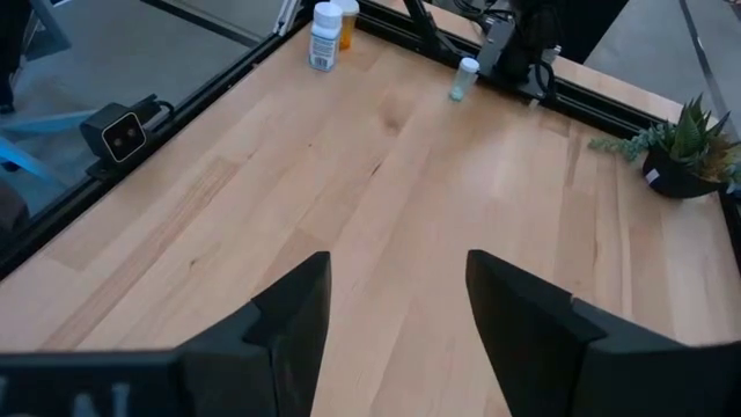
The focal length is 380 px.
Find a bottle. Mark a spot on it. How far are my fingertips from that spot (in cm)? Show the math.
Where the fingertips would meet: at (405, 269), depth ~ 10.9 cm
Bottle: at (467, 74), depth ~ 55.7 cm
Forward = object depth - fingertip depth = 55.7 - 10.9 = 44.8 cm
Right of the fingertips ~ 13.6 cm
Down from the fingertips ~ -21.3 cm
Straight-line distance = sqrt(forward**2 + right**2 + down**2) = sqrt(44.8**2 + 13.6**2 + (-21.3)**2) = 51.4 cm
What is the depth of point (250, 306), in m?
0.073
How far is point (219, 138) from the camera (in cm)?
45.8
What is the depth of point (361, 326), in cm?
35.3
